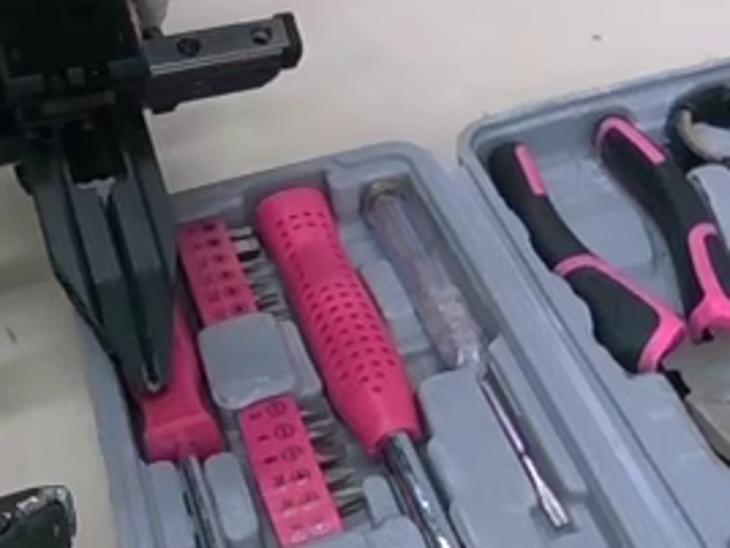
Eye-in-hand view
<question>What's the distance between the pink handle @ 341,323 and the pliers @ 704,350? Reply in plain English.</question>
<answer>~4 inches</answer>
